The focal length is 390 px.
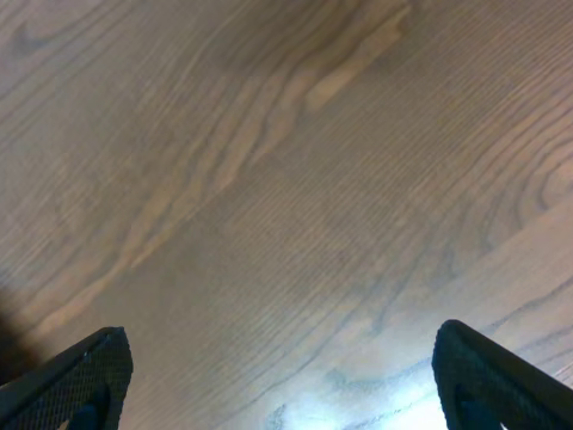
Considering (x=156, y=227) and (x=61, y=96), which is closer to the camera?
(x=156, y=227)

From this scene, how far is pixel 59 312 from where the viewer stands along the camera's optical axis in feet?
1.26

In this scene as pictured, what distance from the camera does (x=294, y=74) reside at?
342mm

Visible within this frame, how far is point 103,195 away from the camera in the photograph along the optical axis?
37.8cm

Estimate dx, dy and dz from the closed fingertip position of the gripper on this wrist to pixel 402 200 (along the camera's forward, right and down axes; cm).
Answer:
(22.4, 9.7, -4.7)

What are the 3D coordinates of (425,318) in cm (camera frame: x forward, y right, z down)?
(31.3, 11.2, 8.3)

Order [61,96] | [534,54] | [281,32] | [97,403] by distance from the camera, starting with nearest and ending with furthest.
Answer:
[97,403], [534,54], [281,32], [61,96]

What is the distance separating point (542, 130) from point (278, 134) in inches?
8.24

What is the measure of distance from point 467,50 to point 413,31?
4.6 centimetres

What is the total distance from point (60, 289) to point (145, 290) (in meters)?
0.10

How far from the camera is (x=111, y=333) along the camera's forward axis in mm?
88

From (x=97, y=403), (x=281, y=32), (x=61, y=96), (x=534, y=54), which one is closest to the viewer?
(x=97, y=403)

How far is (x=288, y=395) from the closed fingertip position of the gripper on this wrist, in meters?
0.27

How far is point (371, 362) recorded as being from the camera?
1.052 ft

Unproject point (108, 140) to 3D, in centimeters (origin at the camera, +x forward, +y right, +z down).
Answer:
(37.9, -17.7, -7.4)

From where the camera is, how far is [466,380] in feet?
0.26

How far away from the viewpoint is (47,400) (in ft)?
0.21

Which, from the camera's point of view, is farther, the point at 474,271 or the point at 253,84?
the point at 253,84

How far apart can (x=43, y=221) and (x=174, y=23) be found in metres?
0.24

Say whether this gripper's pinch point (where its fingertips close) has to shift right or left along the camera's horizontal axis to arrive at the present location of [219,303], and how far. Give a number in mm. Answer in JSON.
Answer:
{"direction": "left", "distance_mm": 59}

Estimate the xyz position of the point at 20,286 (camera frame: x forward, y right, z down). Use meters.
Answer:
(0.396, -0.276, 0.074)

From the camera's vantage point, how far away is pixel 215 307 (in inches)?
13.80

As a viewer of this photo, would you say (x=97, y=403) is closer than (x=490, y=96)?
Yes

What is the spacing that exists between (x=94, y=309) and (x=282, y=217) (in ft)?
0.69

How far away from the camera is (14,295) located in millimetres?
397

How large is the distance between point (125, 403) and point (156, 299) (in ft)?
0.35

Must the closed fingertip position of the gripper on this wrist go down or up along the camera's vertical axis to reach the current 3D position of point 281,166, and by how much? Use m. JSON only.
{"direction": "up", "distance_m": 0.077}
